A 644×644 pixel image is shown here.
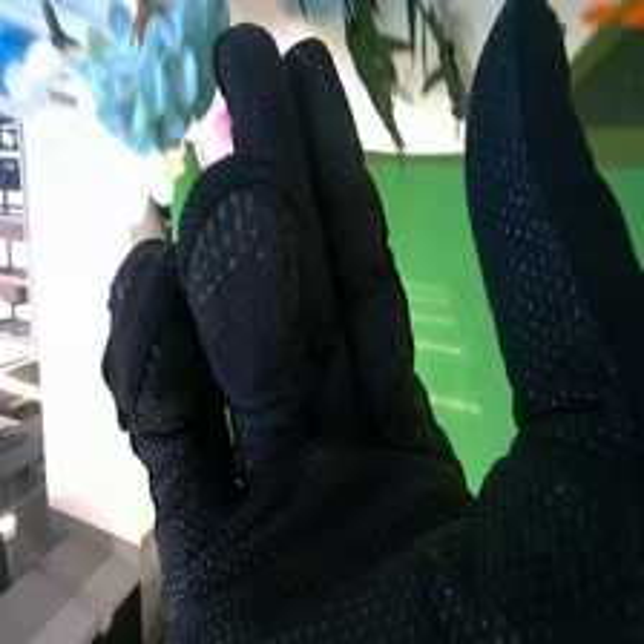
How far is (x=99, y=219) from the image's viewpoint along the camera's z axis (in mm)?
2112

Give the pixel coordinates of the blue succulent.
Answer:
(150, 73)

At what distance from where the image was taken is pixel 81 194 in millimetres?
2118
